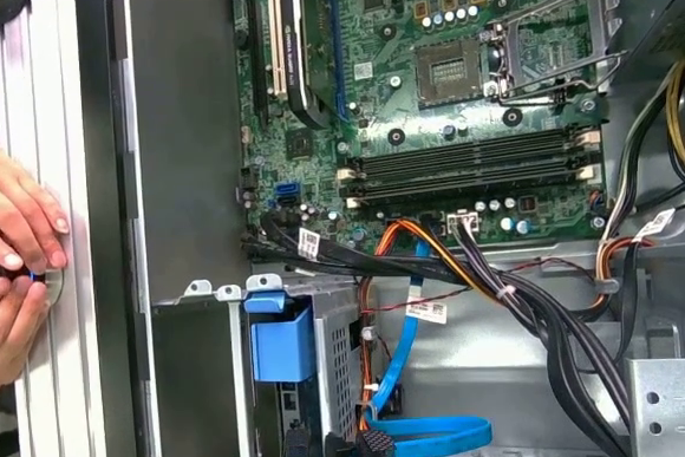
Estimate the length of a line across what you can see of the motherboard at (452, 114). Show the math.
True size ≈ 24.9 cm
Opposite edges: (241, 117), (603, 113)
Apparent size = √((603 - 241)² + (117 - 113)²) = 362 px
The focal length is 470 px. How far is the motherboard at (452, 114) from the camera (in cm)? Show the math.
Distance from the camera = focal length × true size / apparent size = 470 × 24.9 / 362 = 32.3 cm
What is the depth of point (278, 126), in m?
0.359
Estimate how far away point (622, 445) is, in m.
0.189
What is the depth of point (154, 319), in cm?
22.2
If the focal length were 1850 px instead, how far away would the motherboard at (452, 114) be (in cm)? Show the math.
Distance from the camera = focal length × true size / apparent size = 1850 × 24.9 / 362 = 127.3 cm
